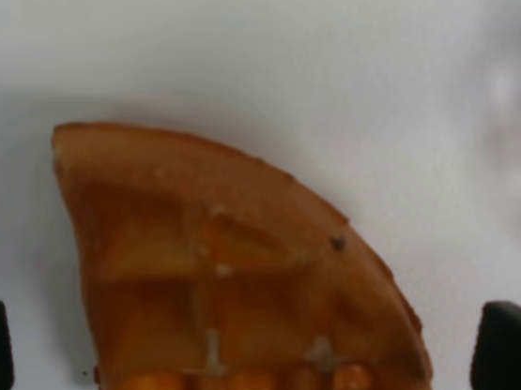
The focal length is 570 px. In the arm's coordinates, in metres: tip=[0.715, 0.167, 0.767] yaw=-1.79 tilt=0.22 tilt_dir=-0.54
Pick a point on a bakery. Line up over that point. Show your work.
Bakery: pixel (230, 288)
Where the gripper would land: (241, 334)
Gap right in the image: about -0.003 m
Gap up in the image: about 0.015 m
Image right, in the arm's axes = (cos(yaw), sin(yaw)) = (cos(-1.79), sin(-1.79)) = (-0.217, -0.976)
Image up, in the arm's axes = (-sin(yaw), cos(yaw)) = (0.976, -0.217)
Move = gap right * image right + gap up * image up = -0.003 * (-0.217, -0.976) + 0.015 * (0.976, -0.217) = (0.015, 0.000) m
New position = tip + move = (0.715, 0.167) + (0.015, 0.000) = (0.730, 0.167) m
Length of the move = sqrt(0.015^2 + 0.000^2) = 0.015 m
Lined up to begin with (within 0.02 m)? 0.015 < 0.02, so yes
